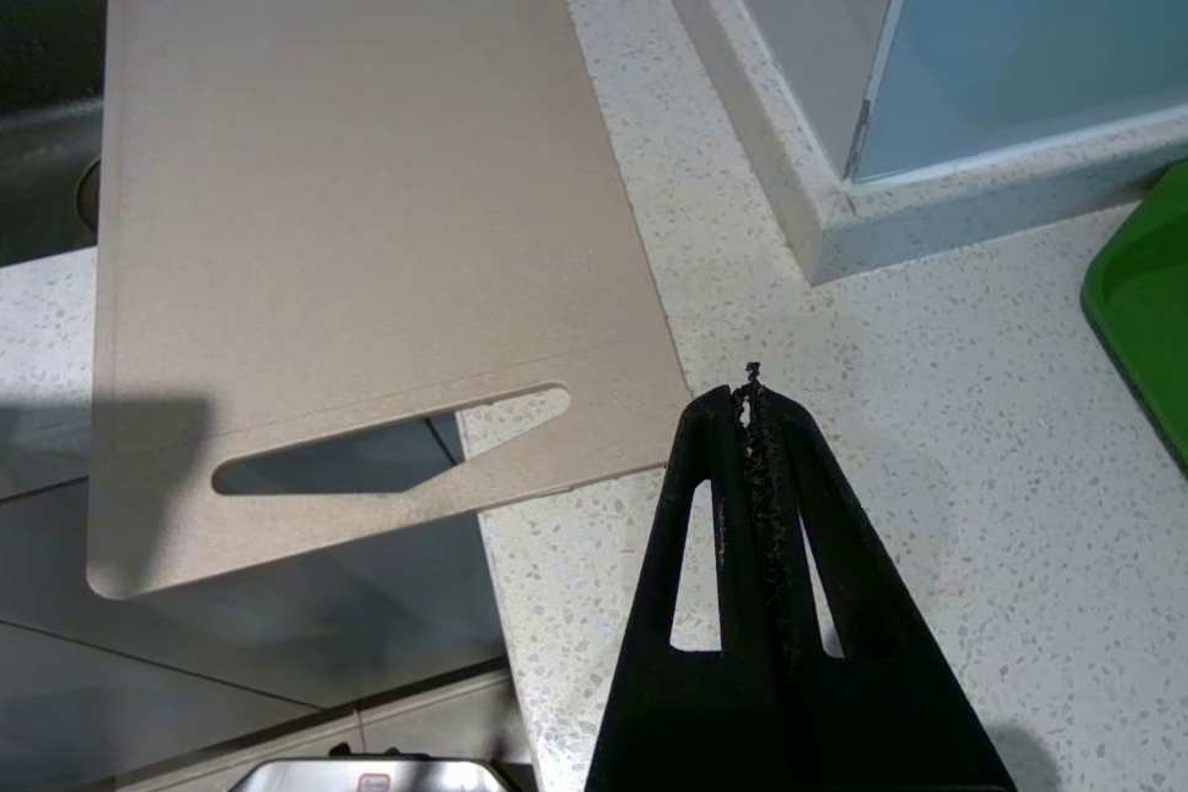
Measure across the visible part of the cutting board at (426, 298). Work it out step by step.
Actual span ≈ 24.9 cm
Endpoints: (99, 298), (658, 298)
Apparent span = 658 - 99 = 559 px
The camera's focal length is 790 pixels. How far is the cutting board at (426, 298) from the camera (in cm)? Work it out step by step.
Depth = focal length * actual span / apparent span = 790 * 24.9 / 559 = 35.2 cm
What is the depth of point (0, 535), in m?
0.349
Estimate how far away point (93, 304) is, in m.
0.366
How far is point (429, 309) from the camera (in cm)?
34.6
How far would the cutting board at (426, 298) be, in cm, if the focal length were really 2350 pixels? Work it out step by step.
Depth = focal length * actual span / apparent span = 2350 * 24.9 / 559 = 104.7 cm
